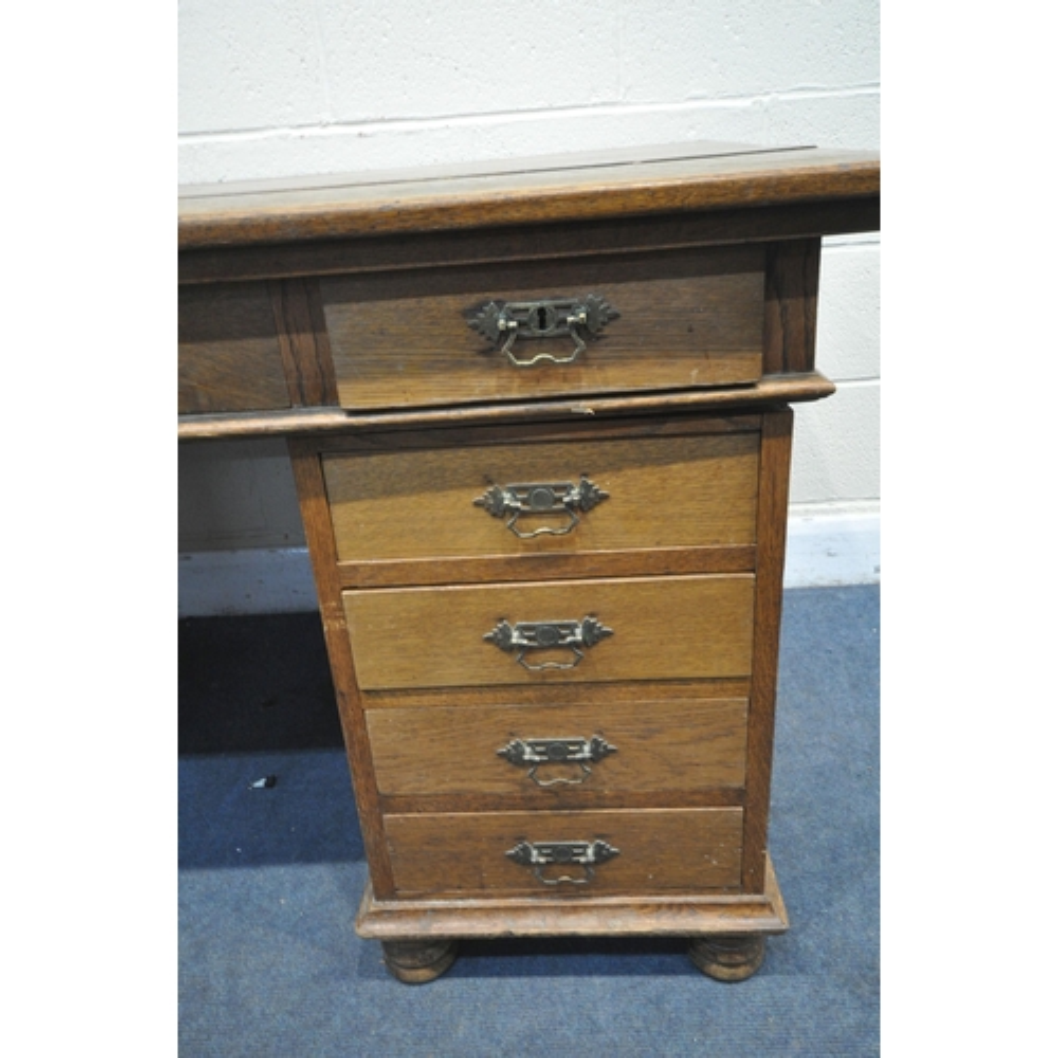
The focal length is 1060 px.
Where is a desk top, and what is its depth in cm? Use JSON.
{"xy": [523, 193], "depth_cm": 86.7}
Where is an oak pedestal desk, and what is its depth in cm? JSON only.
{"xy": [536, 513], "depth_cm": 100.0}
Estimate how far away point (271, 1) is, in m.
1.45
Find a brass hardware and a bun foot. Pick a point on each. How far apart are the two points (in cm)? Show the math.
Brass hardware: pixel (542, 324), depth ≈ 92.1 cm
Bun foot: pixel (417, 959), depth ≈ 120.3 cm
Offset across the image ≈ 68.0 cm
Depth offset = 120.3 - 92.1 = 28.2 cm
Distance = √(offset across the image² + depth offset²) = √(68.0² + 28.2²) = 73.6 cm
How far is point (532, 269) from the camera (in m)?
0.91
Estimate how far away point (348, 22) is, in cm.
146.2
